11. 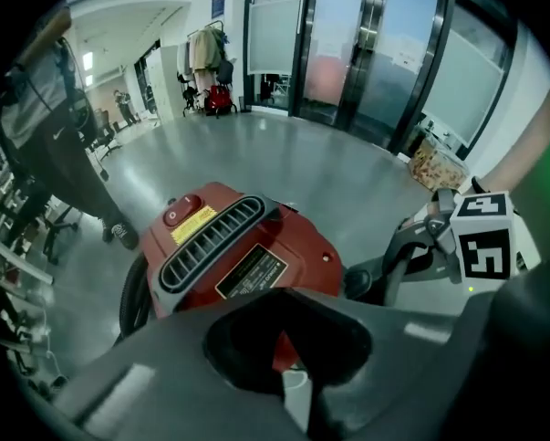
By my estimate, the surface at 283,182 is 84 centimeters from the camera.
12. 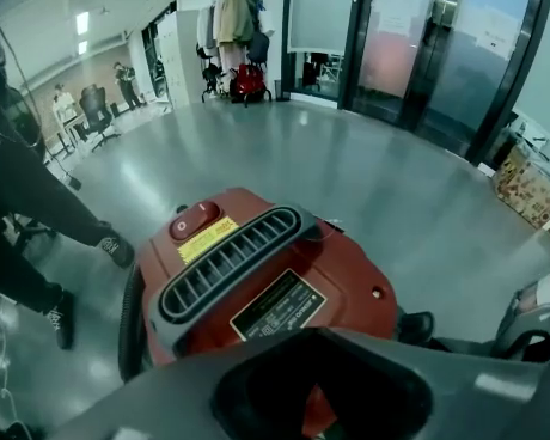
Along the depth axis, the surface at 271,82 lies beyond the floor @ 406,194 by 124 centimeters.
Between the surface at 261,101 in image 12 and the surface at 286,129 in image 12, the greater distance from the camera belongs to the surface at 261,101 in image 12.
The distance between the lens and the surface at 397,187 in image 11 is 89 centimeters.
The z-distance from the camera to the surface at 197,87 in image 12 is 264 centimeters.
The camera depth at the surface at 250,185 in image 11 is 83 centimeters.
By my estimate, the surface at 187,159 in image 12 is 124 centimeters from the camera.
